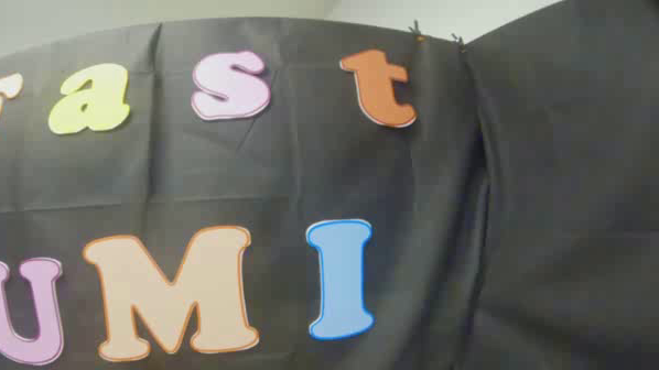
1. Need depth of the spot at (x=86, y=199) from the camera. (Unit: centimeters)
~64.6 centimeters
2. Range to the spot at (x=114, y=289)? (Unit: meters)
~0.621 meters
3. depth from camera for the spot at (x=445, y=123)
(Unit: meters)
~1.048 meters
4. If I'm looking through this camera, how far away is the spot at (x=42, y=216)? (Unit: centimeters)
~58.8 centimeters
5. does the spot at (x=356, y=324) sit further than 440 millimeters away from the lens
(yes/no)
yes
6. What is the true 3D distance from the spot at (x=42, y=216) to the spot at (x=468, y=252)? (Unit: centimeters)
~113.0 centimeters
